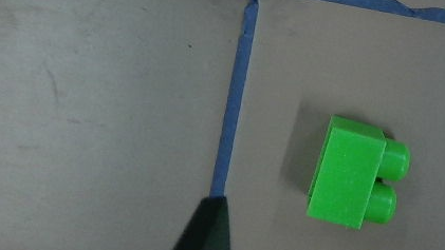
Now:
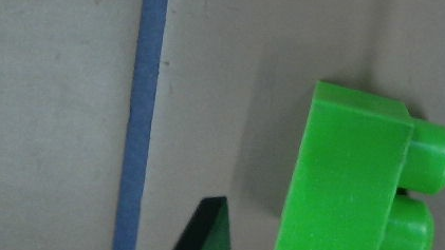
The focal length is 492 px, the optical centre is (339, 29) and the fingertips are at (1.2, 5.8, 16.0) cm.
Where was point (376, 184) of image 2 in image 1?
[364, 174]
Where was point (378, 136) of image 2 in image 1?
[366, 148]
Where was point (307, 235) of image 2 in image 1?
[325, 201]
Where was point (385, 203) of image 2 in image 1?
[369, 185]
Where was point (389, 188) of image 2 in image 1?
[371, 177]
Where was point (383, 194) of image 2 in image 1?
[368, 180]
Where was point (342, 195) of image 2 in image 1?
[346, 180]
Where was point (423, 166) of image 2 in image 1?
[390, 165]
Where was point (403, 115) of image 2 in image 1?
[380, 136]
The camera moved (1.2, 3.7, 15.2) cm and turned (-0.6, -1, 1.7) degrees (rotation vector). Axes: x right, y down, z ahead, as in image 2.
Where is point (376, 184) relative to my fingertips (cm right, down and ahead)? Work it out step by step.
Same point in image 1: (364, 174)
Lens distortion: small
With the camera's turn undone = (364, 174) rotated by (0.6, 1, -1.7) degrees = (377, 168)
Shift in y = 168 - 184 = -16 px
Pixels from centre = 168 - 29 = 139 px
Depth = (focal length * move down - pixels from centre * move ahead) / shift = (492 * 3.7 - 139 * 15.2) / (-16) = (1820.4 - 2112.8) / (-16) = -292.4 / (-16) = 18.3 cm
Right of the camera = (x - centre x) * depth / focal length = (376 - 339) * 18.3 / 492 = 1.4 cm
Down from the camera = (y - centre y) * depth / focal length = (184 - 29) * 18.3 / 492 = 5.8 cm
From the fingertips = (right, down, depth) - fingertips = (1.4, 5.8, 18.3) - (1.2, 5.8, 16.0) = (0.2, 0.0, 2.3) cm
Is that point where the fingertips would close? no
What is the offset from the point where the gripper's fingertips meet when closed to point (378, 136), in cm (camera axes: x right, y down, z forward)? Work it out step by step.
Same point in image 1: (366, 148)
Lens distortion: small
With the camera's turn undone = (366, 148) rotated by (0.6, 1, -1.7) degrees = (378, 142)
Shift in y = 142 - 136 = 6 px, too small to triangulate
Depth by eye: about 17.1 cm
Right of the camera = (x - centre x) * depth / focal length = (378 - 339) * 17.1 / 492 = 1.4 cm
Down from the camera = (y - centre y) * depth / focal length = (136 - 29) * 17.1 / 492 = 3.7 cm
From the fingertips = (right, down, depth) - fingertips = (1.4, 3.7, 17.1) - (1.2, 5.8, 16.0) = (0.2, -2.1, 1.1) cm
Is that point where the fingertips would close? no
